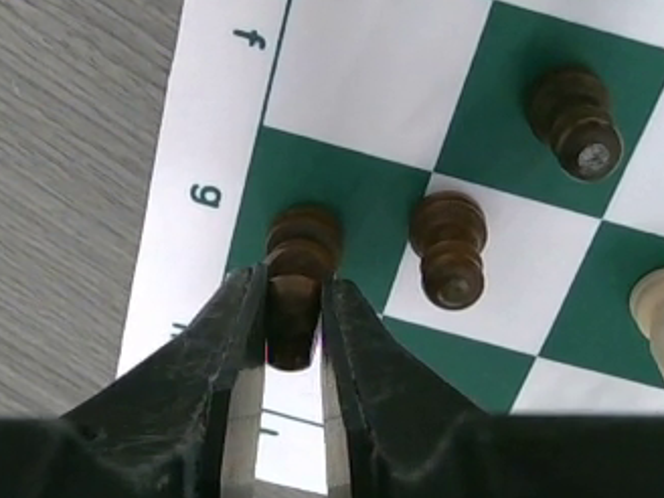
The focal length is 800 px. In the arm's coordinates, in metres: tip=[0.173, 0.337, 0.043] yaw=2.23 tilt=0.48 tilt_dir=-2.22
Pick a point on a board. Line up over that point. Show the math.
Board: pixel (241, 19)
Spot straight below the gripper: (289, 294)
Error right in the picture ≈ -0.014 m
Error up in the picture ≈ 0.046 m
Picture right, in the arm's axes = (cos(yaw), sin(yaw)) = (cos(2.23), sin(2.23)) = (-0.612, 0.790)
Picture up, in the arm's axes = (-sin(yaw), cos(yaw)) = (-0.790, -0.612)
Move = error right × picture right + error up × picture up = -0.014 × (-0.612, 0.790) + 0.046 × (-0.790, -0.612) = (-0.028, -0.039) m
Goal = tip + move = (0.173, 0.337) + (-0.028, -0.039) = (0.145, 0.298) m
Length of the move = √((-0.028)² + (-0.039)²) = 0.048 m
Lined up before moving (within 0.02 m)? 0.048 ≥ 0.02, so no
